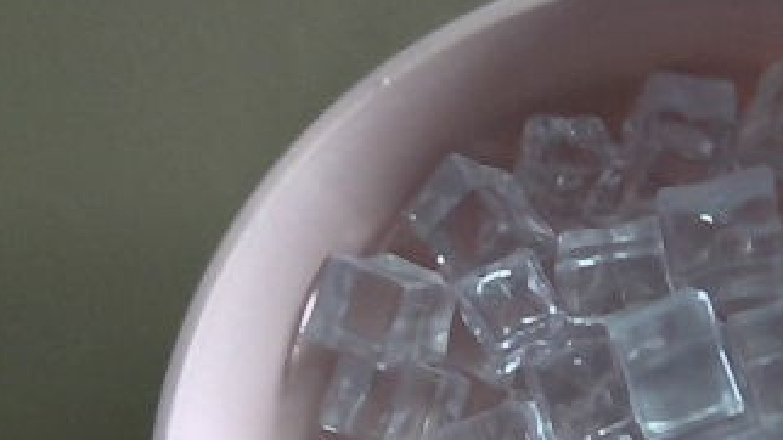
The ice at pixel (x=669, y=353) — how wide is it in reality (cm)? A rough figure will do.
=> 2
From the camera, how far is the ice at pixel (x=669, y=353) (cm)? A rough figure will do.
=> 22
